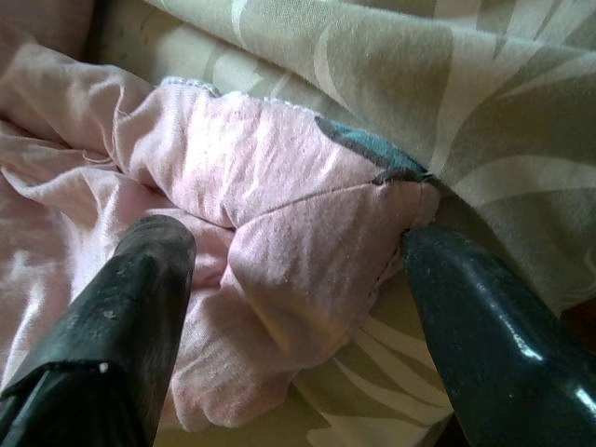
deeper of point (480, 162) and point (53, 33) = Point (53, 33)
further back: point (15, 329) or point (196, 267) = Point (15, 329)
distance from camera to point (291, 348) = 10.6 cm
